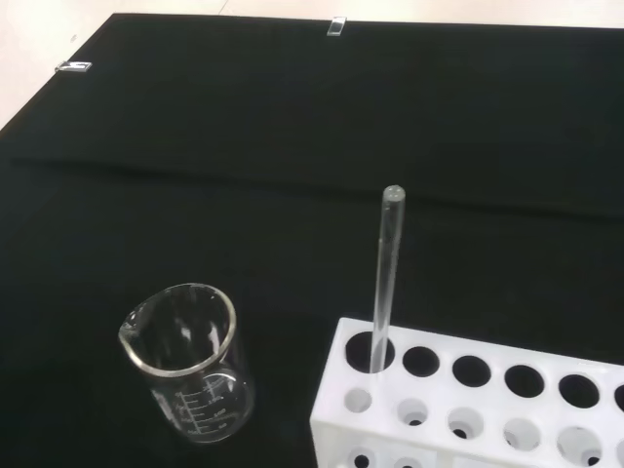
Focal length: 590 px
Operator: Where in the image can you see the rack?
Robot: 468,414
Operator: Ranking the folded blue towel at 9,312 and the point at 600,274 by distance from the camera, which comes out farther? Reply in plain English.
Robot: I can't see the folded blue towel here.
